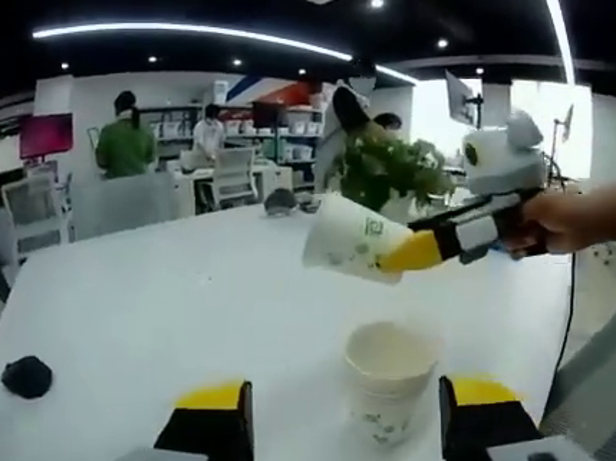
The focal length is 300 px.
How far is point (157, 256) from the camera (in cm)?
68.5
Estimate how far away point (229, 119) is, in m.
4.834
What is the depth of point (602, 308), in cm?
182.6
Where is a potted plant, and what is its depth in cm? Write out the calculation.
Location: (386, 174)
Opposite edges: (344, 150), (439, 194)
Size in pixels = √((439 - 344)² + (194 - 150)²) = 105 px
Real size ≈ 30.9 cm
Depth = focal length · real size / size in pixels = 300 · 30.9 / 105 = 88.3 cm
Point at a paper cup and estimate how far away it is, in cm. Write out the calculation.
Location: (348, 239)
Opposite edges: (313, 227), (394, 247)
Size in pixels = √((394 - 313)² + (247 - 227)²) = 83 px
Real size ≈ 6.8 cm
Depth = focal length · real size / size in pixels = 300 · 6.8 / 83 = 24.6 cm
